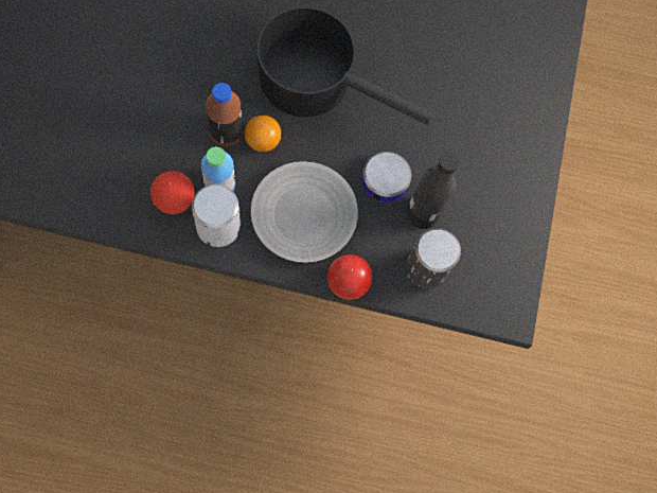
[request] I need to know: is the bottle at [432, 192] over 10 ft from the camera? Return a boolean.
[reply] false
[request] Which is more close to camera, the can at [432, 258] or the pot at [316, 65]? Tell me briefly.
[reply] The can is closest.
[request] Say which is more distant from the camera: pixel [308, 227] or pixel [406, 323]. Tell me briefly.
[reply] Pixel [406, 323] is more distant.
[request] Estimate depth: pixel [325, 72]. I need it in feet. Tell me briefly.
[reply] I'd estimate 5.2 ft.
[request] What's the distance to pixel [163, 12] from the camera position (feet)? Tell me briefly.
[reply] The depth is 5.3 ft.
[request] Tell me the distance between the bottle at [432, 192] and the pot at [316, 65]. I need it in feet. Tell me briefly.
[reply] Around 1.3 ft.
